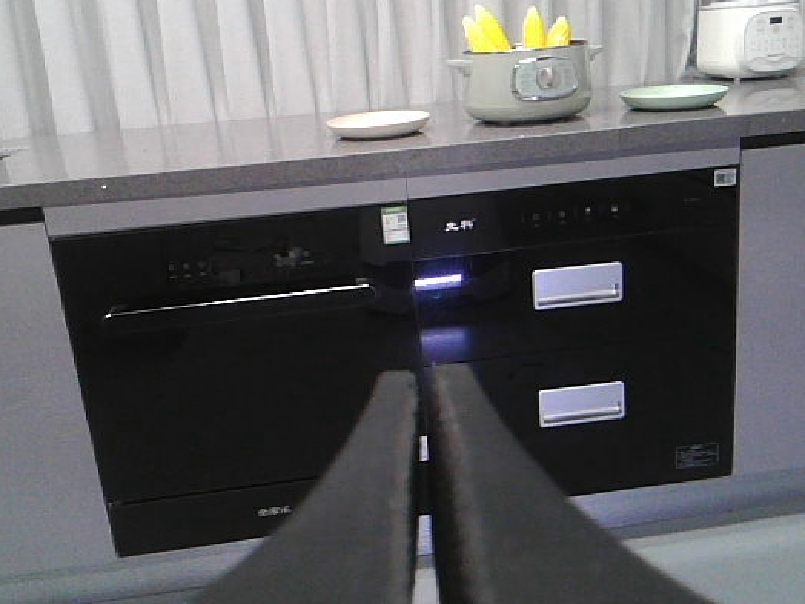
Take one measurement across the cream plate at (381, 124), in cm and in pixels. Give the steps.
True size ≈ 17.8 cm
Opposite edges: (329, 129), (427, 120)
Apparent size = √((427 − 329)² + (129 − 120)²) = 98 px
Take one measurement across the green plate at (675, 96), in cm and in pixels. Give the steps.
True size ≈ 17.9 cm
Opposite edges: (623, 100), (725, 94)
Apparent size = √((725 − 623)² + (100 − 94)²) = 102 px
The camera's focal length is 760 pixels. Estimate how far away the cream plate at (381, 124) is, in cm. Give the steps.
Distance = focal length × true size ÷ apparent size = 760 × 17.8 ÷ 98 = 138.0 cm
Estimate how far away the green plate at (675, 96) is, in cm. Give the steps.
Distance = focal length × true size ÷ apparent size = 760 × 17.9 ÷ 102 = 133.4 cm
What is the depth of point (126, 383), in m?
1.325
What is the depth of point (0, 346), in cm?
130.0
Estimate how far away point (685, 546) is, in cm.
147.1
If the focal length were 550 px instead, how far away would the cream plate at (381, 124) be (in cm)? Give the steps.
Distance = focal length × true size ÷ apparent size = 550 × 17.8 ÷ 98 = 99.9 cm
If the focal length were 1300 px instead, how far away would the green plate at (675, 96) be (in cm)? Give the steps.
Distance = focal length × true size ÷ apparent size = 1300 × 17.9 ÷ 102 = 228.1 cm
